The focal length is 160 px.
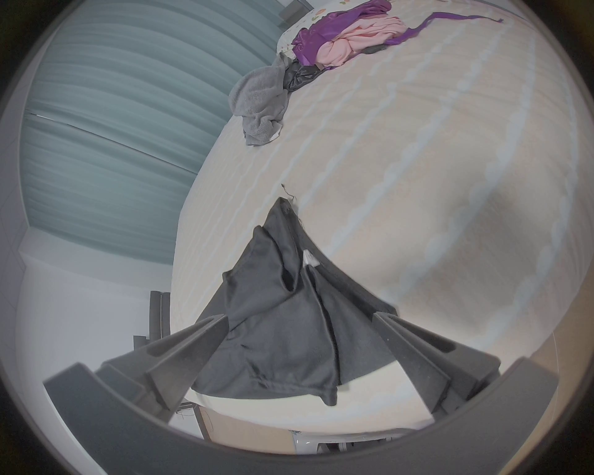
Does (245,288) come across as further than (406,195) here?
Yes

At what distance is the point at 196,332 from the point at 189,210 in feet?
3.414

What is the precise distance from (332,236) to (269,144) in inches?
10.88

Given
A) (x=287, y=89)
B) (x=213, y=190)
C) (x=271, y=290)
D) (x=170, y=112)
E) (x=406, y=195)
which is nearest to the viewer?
(x=406, y=195)

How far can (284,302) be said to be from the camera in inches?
6.89

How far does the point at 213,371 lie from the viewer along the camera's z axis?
0.264 m

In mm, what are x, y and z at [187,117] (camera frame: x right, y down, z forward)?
(-909, -997, 980)

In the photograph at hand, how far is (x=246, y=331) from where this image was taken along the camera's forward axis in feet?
0.703

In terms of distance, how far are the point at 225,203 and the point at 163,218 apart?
178.6 cm

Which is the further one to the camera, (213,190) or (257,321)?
(213,190)

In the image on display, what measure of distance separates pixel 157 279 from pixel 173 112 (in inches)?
85.26

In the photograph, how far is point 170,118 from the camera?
3.017 feet

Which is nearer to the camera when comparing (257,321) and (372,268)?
(372,268)

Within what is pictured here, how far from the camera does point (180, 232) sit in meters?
0.991

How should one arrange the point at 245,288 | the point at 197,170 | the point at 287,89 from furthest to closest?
the point at 197,170, the point at 287,89, the point at 245,288

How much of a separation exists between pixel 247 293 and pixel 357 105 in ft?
1.064

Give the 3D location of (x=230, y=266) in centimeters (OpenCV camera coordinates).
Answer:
(-13.6, 6.0, 31.1)

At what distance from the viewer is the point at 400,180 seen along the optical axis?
0.131 m

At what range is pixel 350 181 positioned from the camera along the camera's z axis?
0.170 m

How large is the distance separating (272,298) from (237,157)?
450 mm

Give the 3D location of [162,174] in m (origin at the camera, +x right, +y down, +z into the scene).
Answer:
(-1.308, -0.607, 1.216)

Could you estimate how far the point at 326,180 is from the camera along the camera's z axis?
0.636 feet

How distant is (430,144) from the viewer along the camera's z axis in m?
0.113
